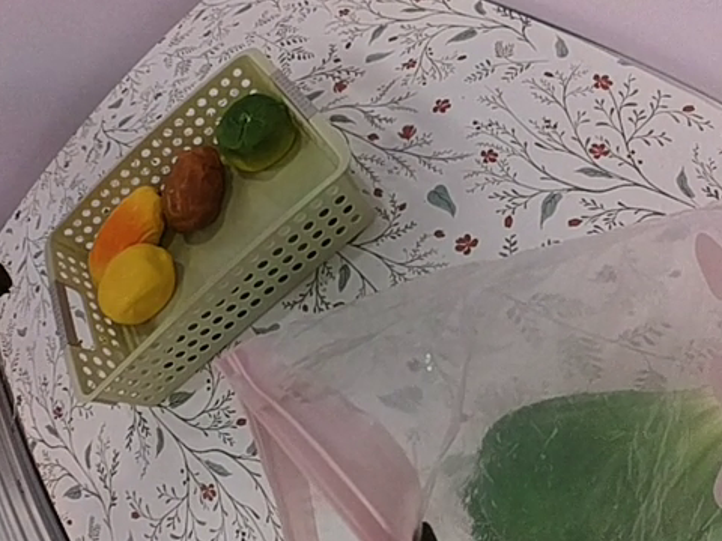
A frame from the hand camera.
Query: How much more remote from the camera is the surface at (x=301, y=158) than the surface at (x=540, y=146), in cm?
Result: about 8.5 cm
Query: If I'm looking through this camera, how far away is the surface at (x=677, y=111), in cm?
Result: about 35.4 cm
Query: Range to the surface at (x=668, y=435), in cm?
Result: about 27.4 cm
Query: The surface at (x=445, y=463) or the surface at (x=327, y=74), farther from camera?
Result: the surface at (x=327, y=74)
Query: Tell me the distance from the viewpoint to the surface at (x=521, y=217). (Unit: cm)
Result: about 37.3 cm
